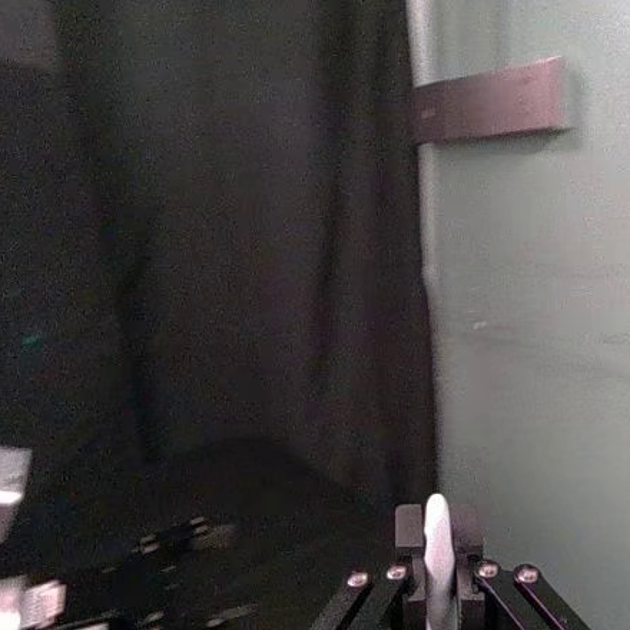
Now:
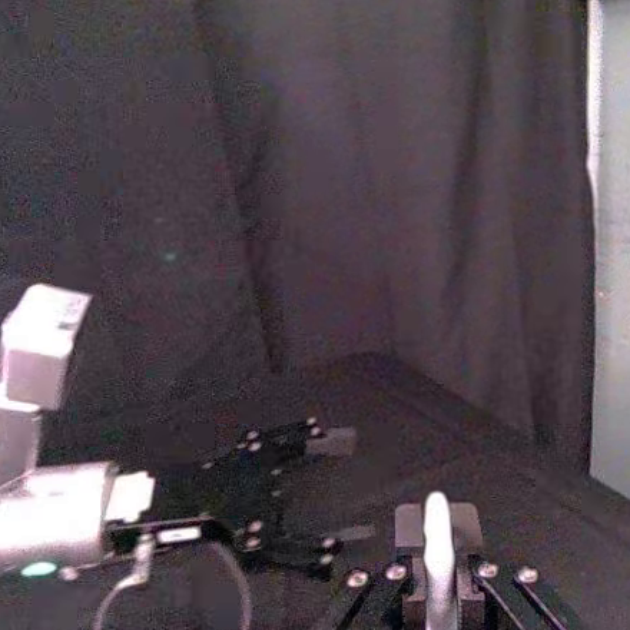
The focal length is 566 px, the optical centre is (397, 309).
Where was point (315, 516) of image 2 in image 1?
[202, 601]
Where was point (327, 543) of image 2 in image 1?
[213, 623]
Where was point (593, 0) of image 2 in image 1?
[423, 149]
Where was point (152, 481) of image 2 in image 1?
[62, 589]
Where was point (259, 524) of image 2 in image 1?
[156, 615]
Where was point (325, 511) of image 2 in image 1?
[211, 596]
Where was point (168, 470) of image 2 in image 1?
[75, 578]
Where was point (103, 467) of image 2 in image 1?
[18, 582]
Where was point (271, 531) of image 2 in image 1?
[166, 619]
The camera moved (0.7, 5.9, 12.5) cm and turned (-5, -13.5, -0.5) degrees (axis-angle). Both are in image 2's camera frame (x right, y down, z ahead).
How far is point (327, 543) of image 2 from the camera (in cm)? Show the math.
Match in image 1: (213, 623)
Lens distortion: small
Without the rotation = (213, 623) rotated by (5, 13.5, 0.5) degrees = (355, 548)
Shift in x = 355 − 327 = 28 px
Pixels from centre = 355 − 397 = -42 px
Depth = (focal length × move right − pixels from centre × move ahead) / shift = (566 × 0.7 − (-42) × 12.5) / 28 = (396.2 − (-525)) / 28 = 921.2 / 28 = 32.9 cm
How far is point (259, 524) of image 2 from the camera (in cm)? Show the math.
Match in image 1: (156, 615)
Lens distortion: small
Without the rotation = (156, 615) rotated by (5, 13.5, 0.5) degrees = (306, 535)
Shift in x = 306 − 259 = 47 px
Pixels from centre = 306 − 397 = -91 px
Depth = (focal length × move right − pixels from centre × move ahead) / shift = (566 × 0.7 − (-91) × 12.5) / 47 = (396.2 − (-1137.5)) / 47 = 1533.7 / 47 = 32.6 cm
